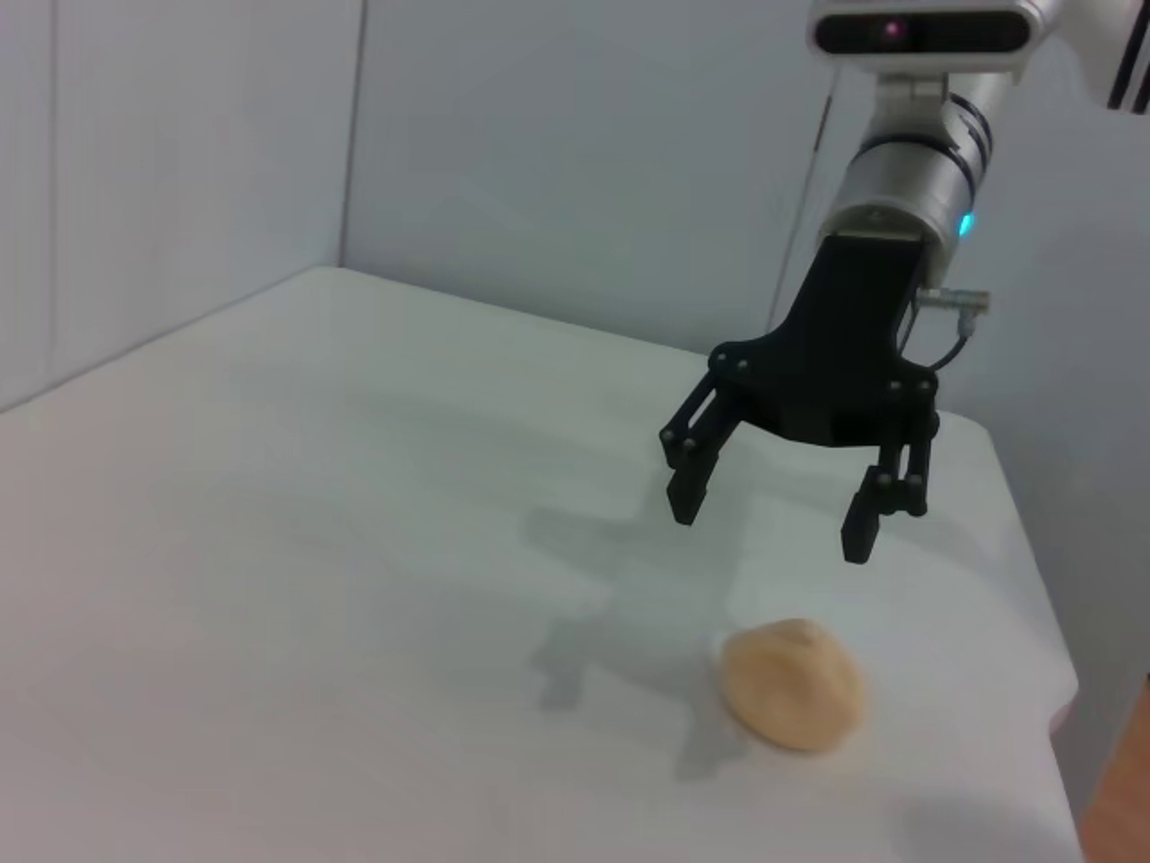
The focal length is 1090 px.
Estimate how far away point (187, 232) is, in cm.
73.6
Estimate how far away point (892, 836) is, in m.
0.426
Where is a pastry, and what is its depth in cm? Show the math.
Position in the image: (793, 685)
Opposite edges: (719, 686), (863, 686)
Apparent span = 863 - 719 = 144 px
Physical span: about 5.9 cm
Distance = focal length * physical span / apparent span = 1090 * 5.9 / 144 = 44.7 cm
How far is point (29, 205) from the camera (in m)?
0.580
